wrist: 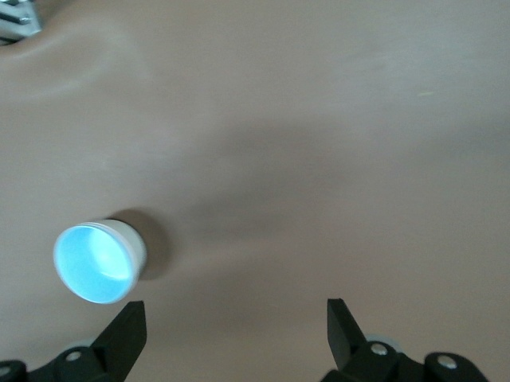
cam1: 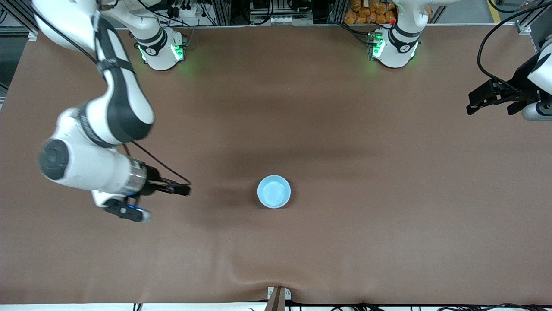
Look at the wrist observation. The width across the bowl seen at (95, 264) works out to 0.12 m.
